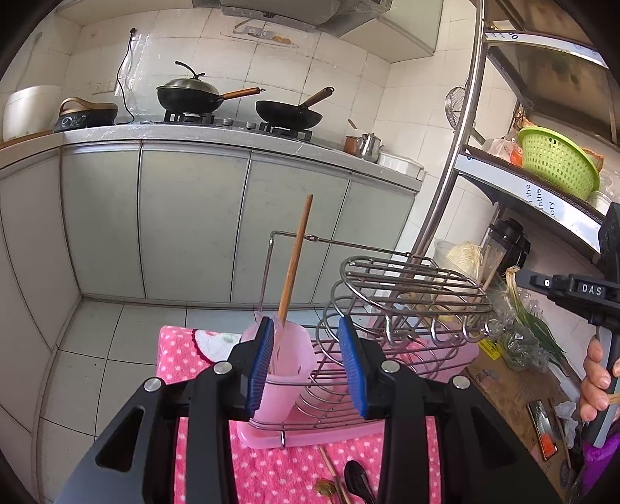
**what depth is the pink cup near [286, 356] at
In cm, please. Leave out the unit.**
18

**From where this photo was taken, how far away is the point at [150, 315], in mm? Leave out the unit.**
881

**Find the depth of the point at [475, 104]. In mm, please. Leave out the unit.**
364

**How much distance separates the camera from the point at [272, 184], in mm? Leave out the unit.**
819

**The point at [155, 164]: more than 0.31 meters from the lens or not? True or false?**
true

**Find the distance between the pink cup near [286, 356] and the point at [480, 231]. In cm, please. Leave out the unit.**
88

